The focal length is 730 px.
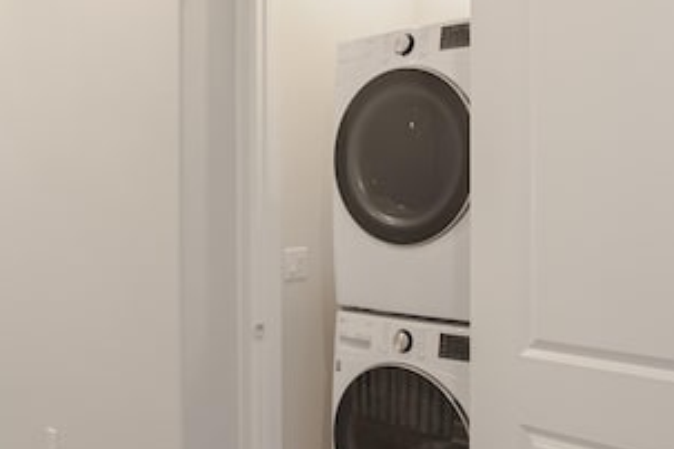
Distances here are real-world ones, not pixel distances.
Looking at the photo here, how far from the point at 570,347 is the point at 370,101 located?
1141 mm

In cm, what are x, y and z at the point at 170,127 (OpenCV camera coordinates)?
(-52, -30, 229)

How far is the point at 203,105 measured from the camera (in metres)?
2.32

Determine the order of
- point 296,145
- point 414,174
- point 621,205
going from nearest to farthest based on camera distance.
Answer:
1. point 621,205
2. point 414,174
3. point 296,145

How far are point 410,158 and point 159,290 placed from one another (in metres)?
0.90

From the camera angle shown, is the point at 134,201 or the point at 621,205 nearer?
the point at 621,205

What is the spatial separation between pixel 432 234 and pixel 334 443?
0.84 m

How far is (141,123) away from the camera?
94.4 inches

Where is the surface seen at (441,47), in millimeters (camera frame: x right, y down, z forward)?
(314, -530, 2168)

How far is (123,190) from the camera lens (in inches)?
97.7

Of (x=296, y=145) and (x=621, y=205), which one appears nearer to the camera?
(x=621, y=205)

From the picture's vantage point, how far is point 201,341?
2350 mm

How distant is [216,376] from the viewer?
241 centimetres

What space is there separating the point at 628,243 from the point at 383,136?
1064 mm

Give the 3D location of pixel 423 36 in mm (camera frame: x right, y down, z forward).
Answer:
(266, -574, 2212)

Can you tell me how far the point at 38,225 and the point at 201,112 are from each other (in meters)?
0.99

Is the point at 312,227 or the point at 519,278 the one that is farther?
the point at 312,227

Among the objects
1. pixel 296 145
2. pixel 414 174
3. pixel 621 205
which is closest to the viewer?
pixel 621 205

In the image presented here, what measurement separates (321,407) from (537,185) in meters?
1.57

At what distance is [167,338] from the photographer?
2337 mm

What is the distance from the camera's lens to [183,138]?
227 centimetres

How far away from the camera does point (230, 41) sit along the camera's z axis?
94.3 inches

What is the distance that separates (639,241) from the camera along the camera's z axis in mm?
1422
